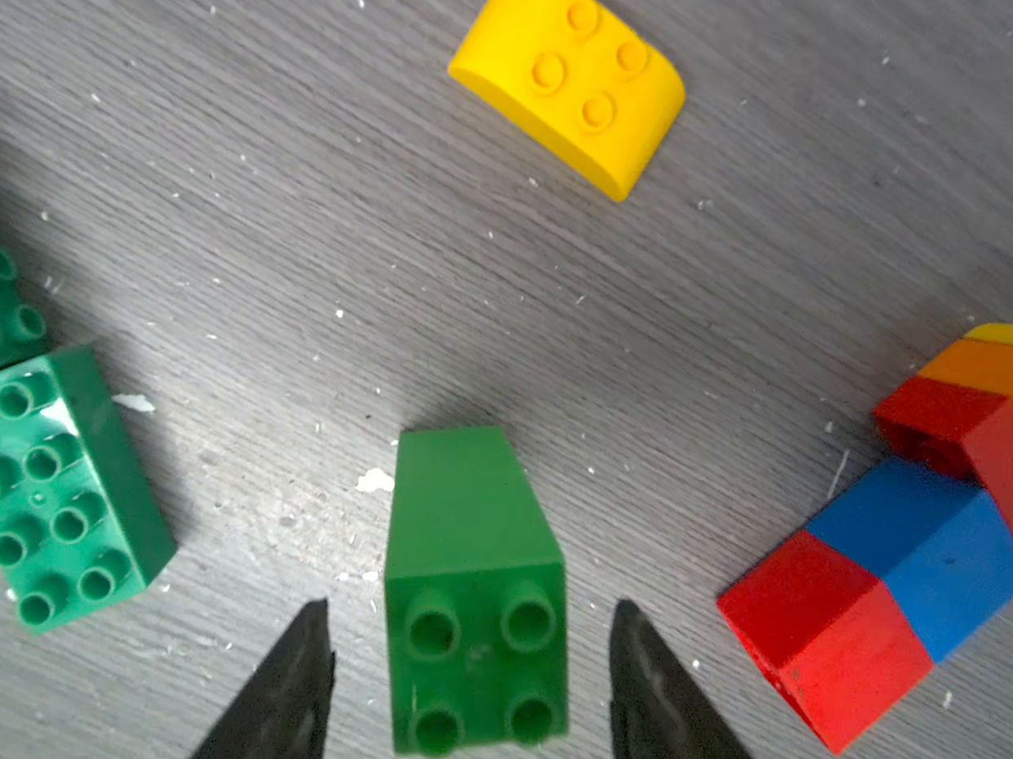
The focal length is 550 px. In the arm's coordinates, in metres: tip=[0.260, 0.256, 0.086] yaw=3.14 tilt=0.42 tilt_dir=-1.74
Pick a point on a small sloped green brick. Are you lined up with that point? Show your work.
Small sloped green brick: pixel (477, 585)
Spot straight below the gripper: (485, 626)
Error right in the image ≈ -0.002 m
Error up in the image ≈ 0.011 m
Image right, in the arm's axes = (cos(yaw), sin(yaw)) = (cos(3.14), sin(3.14)) = (-1.000, 0.002)
Image up, in the arm's axes = (-sin(yaw), cos(yaw)) = (-0.002, -1.000)
Move = error right × image right + error up × image up = -0.002 × (-1.000, 0.002) + 0.011 × (-0.002, -1.000) = (0.002, -0.011) m
New position = tip + move = (0.260, 0.256) + (0.002, -0.011) = (0.262, 0.245) m
Length of the move = √(0.002² + (-0.011)²) = 0.011 m
Lined up (within 0.02 m)? 0.011 < 0.02, so yes
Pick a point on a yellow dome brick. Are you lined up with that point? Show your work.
Yellow dome brick: pixel (566, 78)
Spot straight below the gripper: (485, 626)
Error right in the image ≈ 0.024 m
Error up in the image ≈ 0.106 m
Image right, in the arm's axes = (cos(yaw), sin(yaw)) = (cos(3.14), sin(3.14)) = (-1.000, 0.002)
Image up, in the arm's axes = (-sin(yaw), cos(yaw)) = (-0.002, -1.000)
Move = error right × image right + error up × image up = 0.024 × (-1.000, 0.002) + 0.106 × (-0.002, -1.000) = (-0.024, -0.106) m
New position = tip + move = (0.260, 0.256) + (-0.024, -0.106) = (0.236, 0.150) m
Length of the move = √((-0.024)² + (-0.106)²) = 0.109 m
Lined up (within 0.02 m)? 0.109 ≥ 0.02, so no
